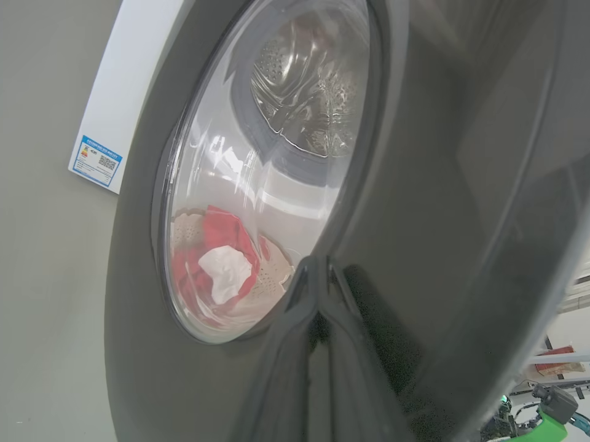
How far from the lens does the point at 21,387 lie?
0.444 meters

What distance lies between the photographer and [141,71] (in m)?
0.424

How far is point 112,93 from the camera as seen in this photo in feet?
1.491

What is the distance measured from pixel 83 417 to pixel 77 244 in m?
0.292

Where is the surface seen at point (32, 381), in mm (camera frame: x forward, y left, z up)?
(454, 384, -236)

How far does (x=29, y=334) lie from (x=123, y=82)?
411 millimetres

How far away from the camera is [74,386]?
48.1 cm

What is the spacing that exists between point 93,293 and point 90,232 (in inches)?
4.86

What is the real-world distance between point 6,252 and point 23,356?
0.173 m

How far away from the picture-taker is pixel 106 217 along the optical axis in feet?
2.093

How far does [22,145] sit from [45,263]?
0.253 meters

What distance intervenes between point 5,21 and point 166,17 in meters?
0.621

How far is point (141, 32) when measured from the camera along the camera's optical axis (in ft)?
1.296

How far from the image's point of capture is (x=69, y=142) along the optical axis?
25.65 inches

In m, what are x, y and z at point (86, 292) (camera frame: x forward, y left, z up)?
(0.554, 0.368, -0.127)

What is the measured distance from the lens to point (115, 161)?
1.766 ft

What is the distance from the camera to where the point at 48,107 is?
25.98 inches

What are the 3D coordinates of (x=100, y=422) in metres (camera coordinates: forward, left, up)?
(0.478, 0.300, -0.312)
